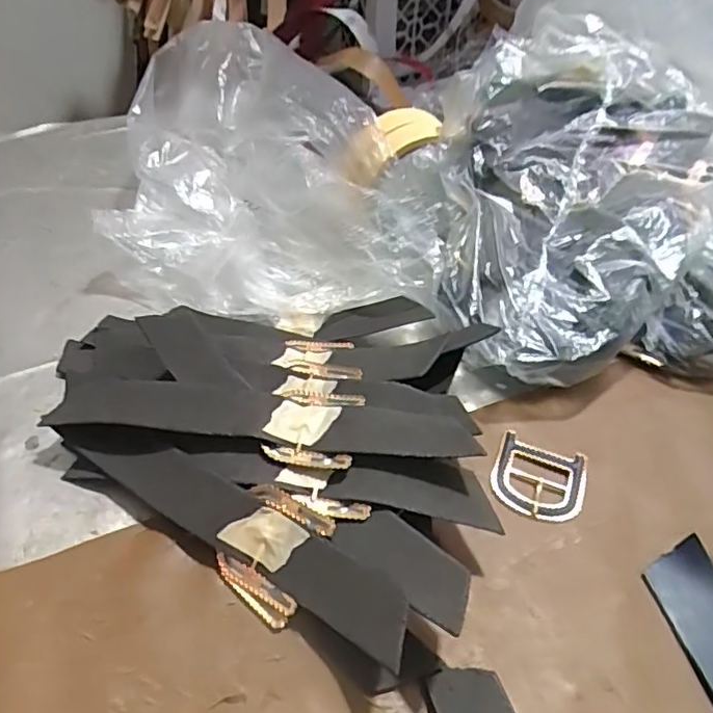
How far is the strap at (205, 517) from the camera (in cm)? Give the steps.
Opposite edges: (75, 427), (402, 648)
True span ≈ 18.7 cm
Span in pixels = sqrt((402 - 75)^2 + (648 - 427)^2) = 395 px
Focal length ≈ 600 px
Depth = focal length * true span / span in pixels = 600 * 18.7 / 395 = 28.4 cm
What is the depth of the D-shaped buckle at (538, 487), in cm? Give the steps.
Opposite edges: (493, 466), (584, 496)
True span ≈ 5.3 cm
Span in pixels = sqrt((584 - 493)^2 + (496 - 466)^2) = 96 px
Depth = focal length * true span / span in pixels = 600 * 5.3 / 96 = 33.1 cm
